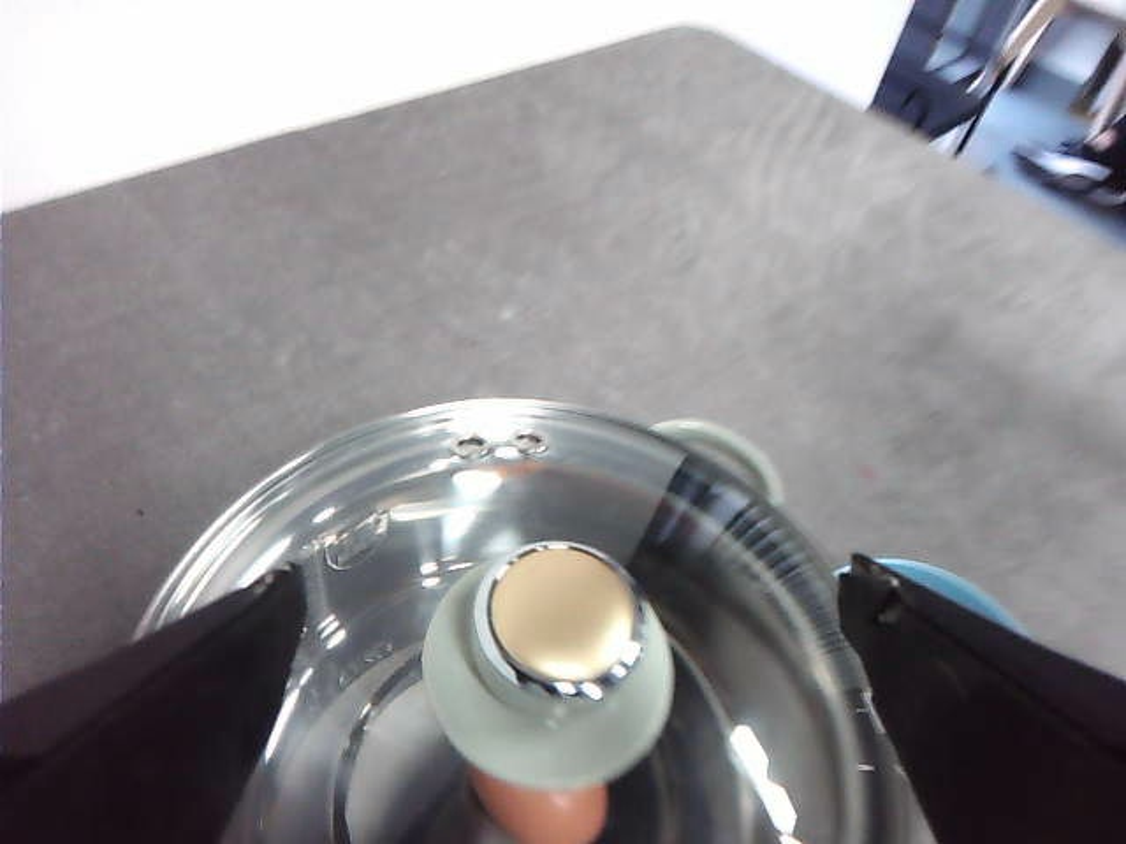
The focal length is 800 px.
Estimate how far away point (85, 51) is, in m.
0.53
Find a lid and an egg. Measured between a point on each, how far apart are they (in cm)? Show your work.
Lid: at (405, 509), depth ~ 30.9 cm
Egg: at (533, 816), depth ~ 28.7 cm
Difference in the image plane ~ 11.9 cm
Depth difference = 30.9 - 28.7 = 2.2 cm
Total distance = sqrt(difference in the image plane**2 + depth difference**2) = sqrt(11.9**2 + 2.2**2) = 12.1 cm
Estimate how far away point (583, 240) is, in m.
0.64
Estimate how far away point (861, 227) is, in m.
0.71
